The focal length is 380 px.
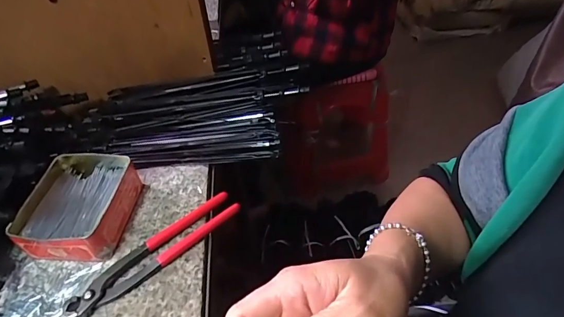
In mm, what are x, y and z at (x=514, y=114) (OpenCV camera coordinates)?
(198, -37, 316)

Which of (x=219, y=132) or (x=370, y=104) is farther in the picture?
(x=370, y=104)

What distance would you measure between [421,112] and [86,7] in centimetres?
149.6

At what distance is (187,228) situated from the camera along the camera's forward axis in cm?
44.3

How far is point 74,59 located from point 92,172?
0.672 ft

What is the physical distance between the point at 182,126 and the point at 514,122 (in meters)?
0.41

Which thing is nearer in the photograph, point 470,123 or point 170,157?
point 170,157

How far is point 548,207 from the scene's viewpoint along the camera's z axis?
0.26m

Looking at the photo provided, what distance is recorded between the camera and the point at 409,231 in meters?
0.29

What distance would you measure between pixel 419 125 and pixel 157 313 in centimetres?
157.4

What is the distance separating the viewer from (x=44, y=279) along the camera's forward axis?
1.354ft

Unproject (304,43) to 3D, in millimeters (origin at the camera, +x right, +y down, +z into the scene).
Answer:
(61, -308, 998)

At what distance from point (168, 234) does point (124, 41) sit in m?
0.32

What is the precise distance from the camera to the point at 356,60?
1.11 meters

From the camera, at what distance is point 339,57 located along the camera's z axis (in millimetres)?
1058

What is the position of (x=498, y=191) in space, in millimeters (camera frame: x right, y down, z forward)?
(174, 27, 299)

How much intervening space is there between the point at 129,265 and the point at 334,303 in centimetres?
28.5

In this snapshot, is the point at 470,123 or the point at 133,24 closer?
the point at 133,24

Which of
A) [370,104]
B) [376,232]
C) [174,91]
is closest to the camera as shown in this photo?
[376,232]

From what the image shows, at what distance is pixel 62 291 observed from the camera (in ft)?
1.31

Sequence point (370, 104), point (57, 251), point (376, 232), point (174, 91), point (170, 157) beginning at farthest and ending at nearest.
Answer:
1. point (370, 104)
2. point (174, 91)
3. point (170, 157)
4. point (57, 251)
5. point (376, 232)

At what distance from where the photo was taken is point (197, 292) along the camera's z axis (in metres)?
0.39

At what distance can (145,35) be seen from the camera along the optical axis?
1.856 ft
